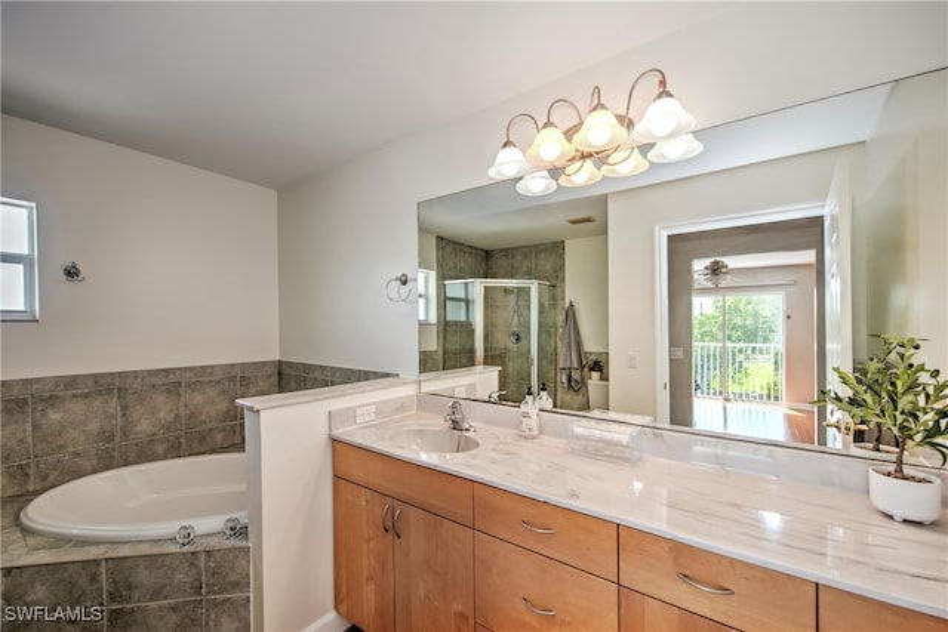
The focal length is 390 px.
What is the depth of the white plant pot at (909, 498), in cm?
94.0
